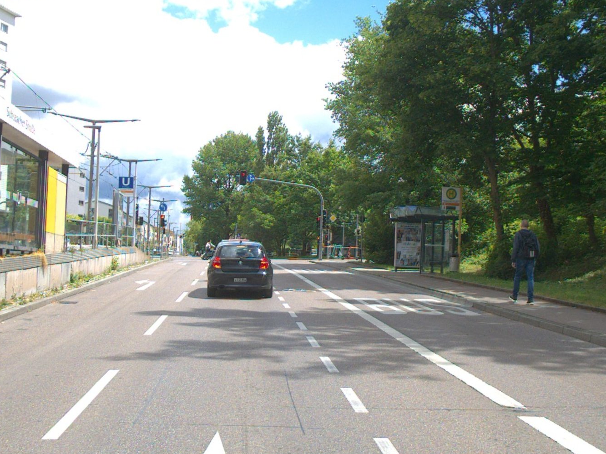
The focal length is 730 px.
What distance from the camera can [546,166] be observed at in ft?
111

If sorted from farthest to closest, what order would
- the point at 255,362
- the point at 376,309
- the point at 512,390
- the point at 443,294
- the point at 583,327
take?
1. the point at 443,294
2. the point at 376,309
3. the point at 583,327
4. the point at 255,362
5. the point at 512,390

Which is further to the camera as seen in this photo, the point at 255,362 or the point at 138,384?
the point at 255,362

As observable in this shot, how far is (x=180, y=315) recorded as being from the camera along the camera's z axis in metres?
14.4

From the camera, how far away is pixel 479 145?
27.4m

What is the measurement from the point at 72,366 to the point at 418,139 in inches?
886

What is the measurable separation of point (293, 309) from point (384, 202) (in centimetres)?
2351

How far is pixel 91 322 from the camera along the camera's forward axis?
12776 millimetres

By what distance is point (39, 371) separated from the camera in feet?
26.6

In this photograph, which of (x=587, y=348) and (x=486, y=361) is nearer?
(x=486, y=361)

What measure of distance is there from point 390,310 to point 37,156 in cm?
972

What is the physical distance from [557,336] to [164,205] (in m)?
44.2

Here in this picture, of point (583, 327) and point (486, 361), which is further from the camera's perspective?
point (583, 327)

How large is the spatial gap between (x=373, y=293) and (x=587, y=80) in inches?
437

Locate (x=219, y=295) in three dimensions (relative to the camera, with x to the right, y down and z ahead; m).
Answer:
(-2.14, 1.67, 18.61)

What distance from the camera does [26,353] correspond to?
30.8 feet

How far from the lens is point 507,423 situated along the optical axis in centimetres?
640

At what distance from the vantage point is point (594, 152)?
1114 inches

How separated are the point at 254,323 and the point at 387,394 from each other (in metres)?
5.92

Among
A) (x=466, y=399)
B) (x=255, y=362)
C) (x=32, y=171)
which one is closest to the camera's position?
(x=466, y=399)

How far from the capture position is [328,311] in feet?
51.2

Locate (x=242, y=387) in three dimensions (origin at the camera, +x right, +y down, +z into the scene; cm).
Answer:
(-62, 158, 753)

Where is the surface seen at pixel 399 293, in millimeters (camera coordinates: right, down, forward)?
(2773, 1841, 21326)
